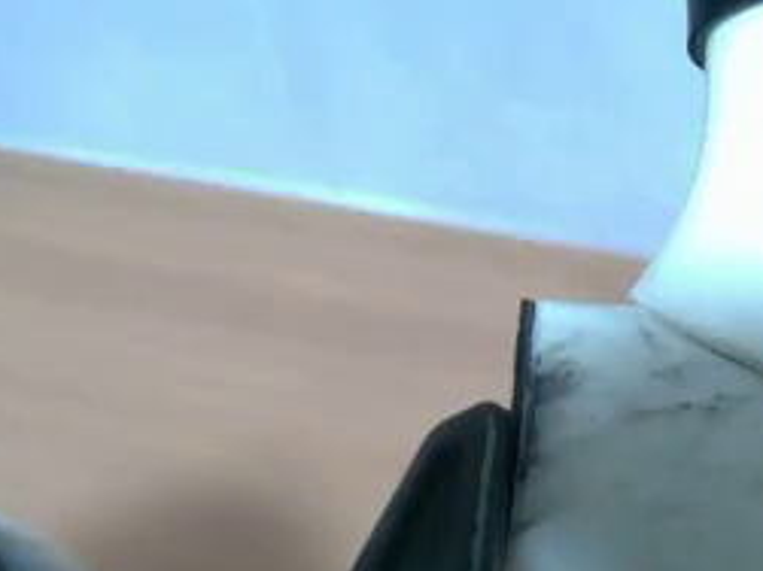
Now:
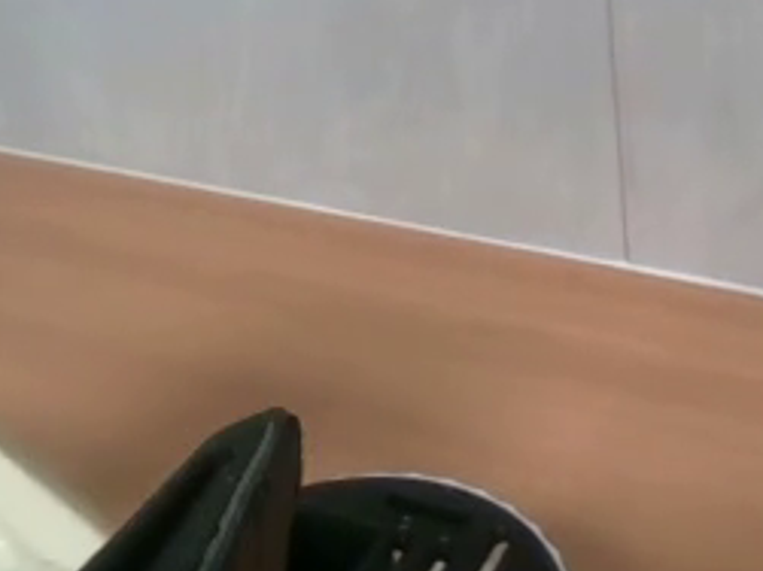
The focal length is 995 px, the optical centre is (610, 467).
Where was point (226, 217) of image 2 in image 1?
out of view
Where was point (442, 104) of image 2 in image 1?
[76, 10]
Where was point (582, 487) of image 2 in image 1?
[259, 461]
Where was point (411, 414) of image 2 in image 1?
[61, 385]
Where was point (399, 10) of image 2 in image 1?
out of view
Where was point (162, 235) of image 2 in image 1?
out of view
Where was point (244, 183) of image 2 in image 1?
out of view
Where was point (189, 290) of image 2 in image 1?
out of view
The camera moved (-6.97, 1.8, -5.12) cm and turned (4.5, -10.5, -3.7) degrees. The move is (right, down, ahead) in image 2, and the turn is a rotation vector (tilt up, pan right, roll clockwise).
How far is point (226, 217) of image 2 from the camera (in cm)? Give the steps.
In image 1: out of view, so can't triangulate
Depth ~ 88.8 cm
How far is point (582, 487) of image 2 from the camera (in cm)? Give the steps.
In image 1: (259, 461)
Lens distortion: small
With the camera's turn undone = (259, 461) rotated by (-4.5, 10.5, 3.7) degrees = (452, 522)
Shift in x = 452 - 582 = -130 px
Pixels from centre = 452 - 610 = -158 px
Depth = (focal length * move right - pixels from centre * move ahead) / shift = (995 * (-6.97) - (-158) * (-5.12)) / (-130) = (-6935.15 - 808.96) / (-130) = -7744.11 / (-130) = 59.6 cm
